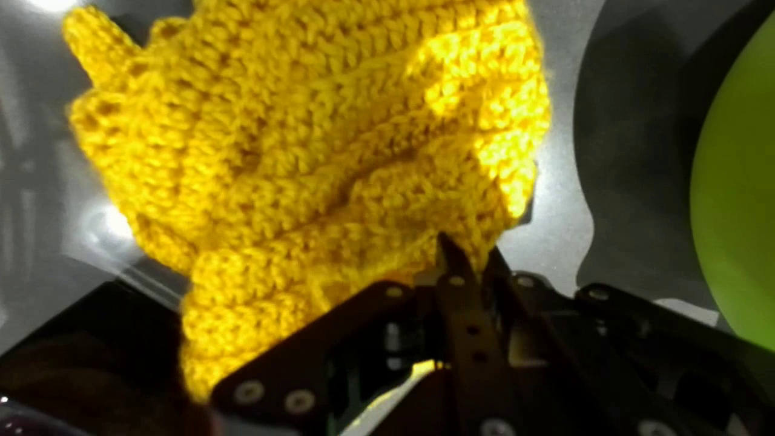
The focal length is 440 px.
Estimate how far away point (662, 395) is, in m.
0.103
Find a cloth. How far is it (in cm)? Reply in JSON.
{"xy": [315, 140], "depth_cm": 15.2}
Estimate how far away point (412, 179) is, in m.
0.148
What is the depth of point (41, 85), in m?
0.187
